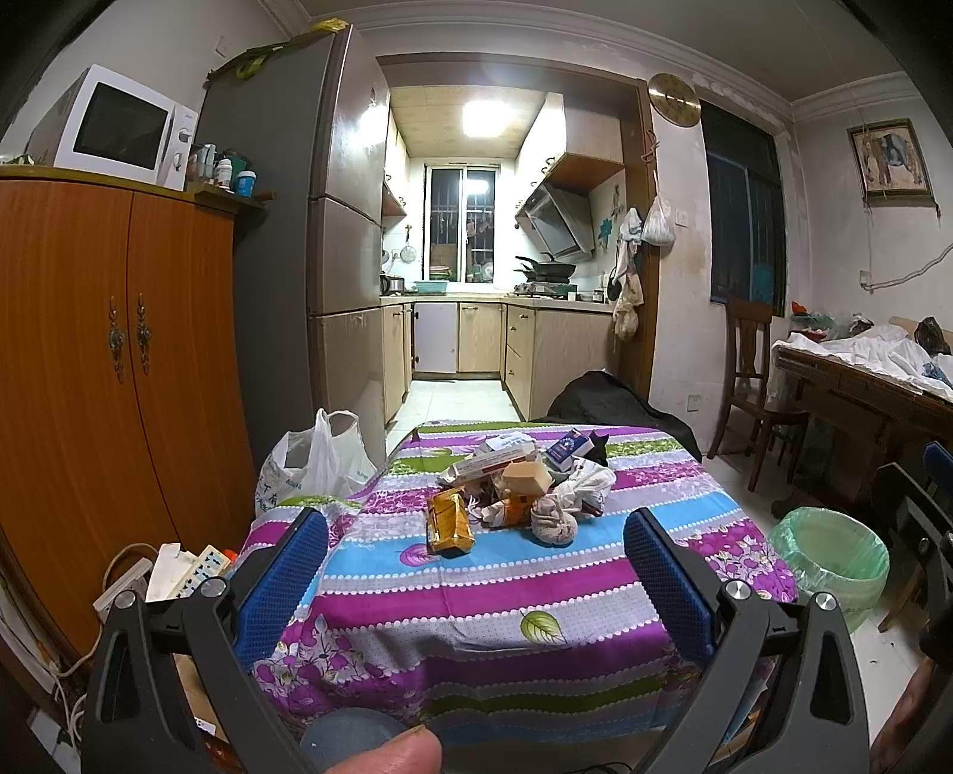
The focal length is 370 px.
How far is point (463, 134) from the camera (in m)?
2.63
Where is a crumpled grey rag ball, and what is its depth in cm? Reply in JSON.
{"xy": [554, 524], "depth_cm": 41.9}
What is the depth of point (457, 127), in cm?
246.4
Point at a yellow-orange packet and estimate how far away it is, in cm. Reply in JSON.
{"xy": [450, 527], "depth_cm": 42.2}
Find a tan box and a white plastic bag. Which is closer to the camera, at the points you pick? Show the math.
Tan box: pixel (528, 477), depth ≈ 43.4 cm
White plastic bag: pixel (316, 459), depth ≈ 78.8 cm
Comparison: 43.4 < 78.8
Answer: tan box
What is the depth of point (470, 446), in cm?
70.9
